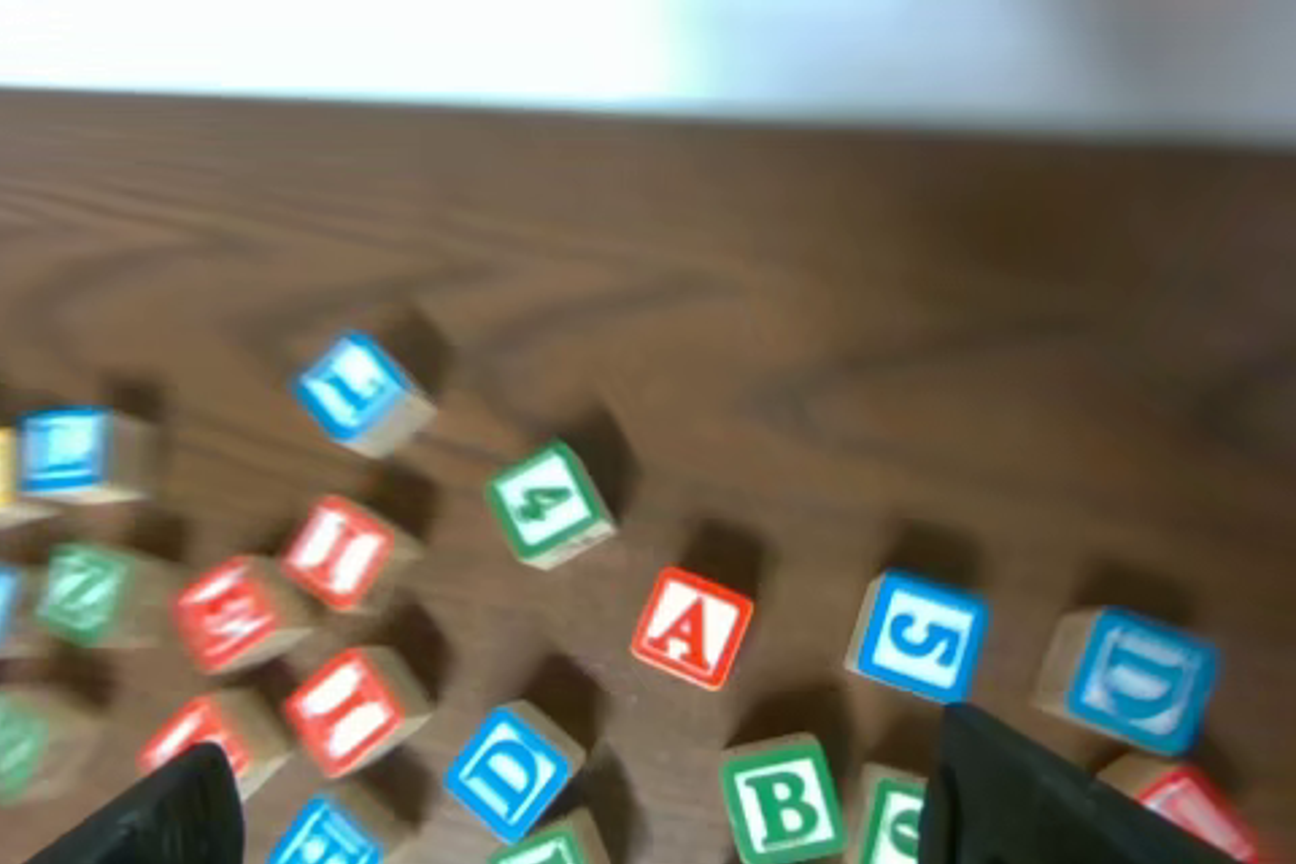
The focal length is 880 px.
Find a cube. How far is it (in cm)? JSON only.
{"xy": [1127, 673], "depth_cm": 23.7}
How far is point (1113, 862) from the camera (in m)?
0.065
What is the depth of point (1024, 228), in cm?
29.4
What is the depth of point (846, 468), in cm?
29.2
